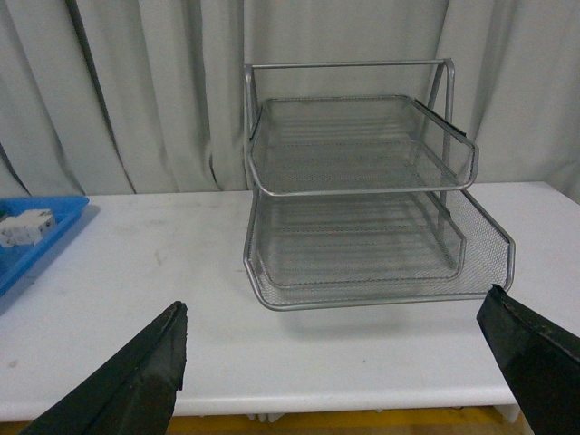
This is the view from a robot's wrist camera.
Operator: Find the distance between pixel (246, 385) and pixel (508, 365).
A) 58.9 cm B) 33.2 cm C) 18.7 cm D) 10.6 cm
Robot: B
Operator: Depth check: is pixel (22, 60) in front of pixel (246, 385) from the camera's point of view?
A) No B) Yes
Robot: A
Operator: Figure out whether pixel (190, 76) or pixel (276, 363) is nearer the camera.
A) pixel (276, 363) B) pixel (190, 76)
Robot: A
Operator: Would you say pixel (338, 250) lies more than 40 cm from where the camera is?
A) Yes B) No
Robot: A
